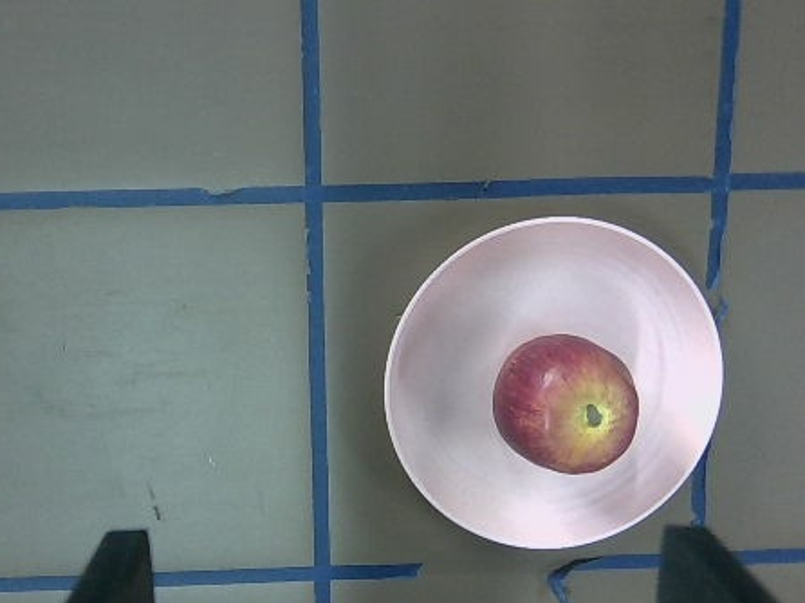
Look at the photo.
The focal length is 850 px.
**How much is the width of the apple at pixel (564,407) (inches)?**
3.0 in

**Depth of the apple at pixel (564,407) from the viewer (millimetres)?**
437 mm

